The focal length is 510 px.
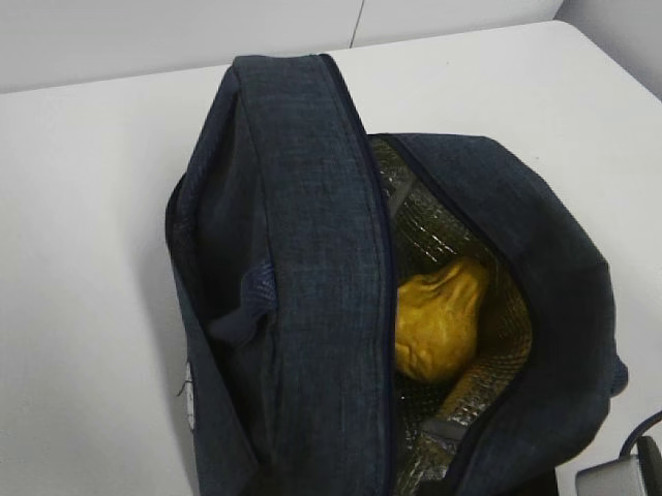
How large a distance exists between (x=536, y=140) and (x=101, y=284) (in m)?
0.43

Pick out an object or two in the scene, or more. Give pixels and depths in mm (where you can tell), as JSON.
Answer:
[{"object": "pear", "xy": [440, 319], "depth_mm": 326}, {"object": "bag", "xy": [300, 257]}]

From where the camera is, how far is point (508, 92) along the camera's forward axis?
1.872ft

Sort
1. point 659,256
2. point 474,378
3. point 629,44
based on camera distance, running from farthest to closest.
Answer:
point 629,44 > point 659,256 > point 474,378

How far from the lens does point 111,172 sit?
1.350ft

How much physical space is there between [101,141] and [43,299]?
14.8cm

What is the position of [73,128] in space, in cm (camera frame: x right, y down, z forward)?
(-21.5, -8.6, 42.9)

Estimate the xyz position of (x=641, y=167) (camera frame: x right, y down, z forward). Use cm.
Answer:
(32.9, -6.7, 54.4)

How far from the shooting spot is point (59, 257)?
0.36 metres

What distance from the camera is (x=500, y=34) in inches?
24.91

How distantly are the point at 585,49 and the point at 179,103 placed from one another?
51.3cm

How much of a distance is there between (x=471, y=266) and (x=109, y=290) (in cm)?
24.9

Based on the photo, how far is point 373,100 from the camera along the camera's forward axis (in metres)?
0.52

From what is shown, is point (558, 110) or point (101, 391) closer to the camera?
point (101, 391)

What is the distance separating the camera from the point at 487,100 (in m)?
0.56

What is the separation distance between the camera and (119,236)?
379 millimetres

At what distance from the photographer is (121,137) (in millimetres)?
433

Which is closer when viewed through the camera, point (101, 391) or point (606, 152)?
point (101, 391)
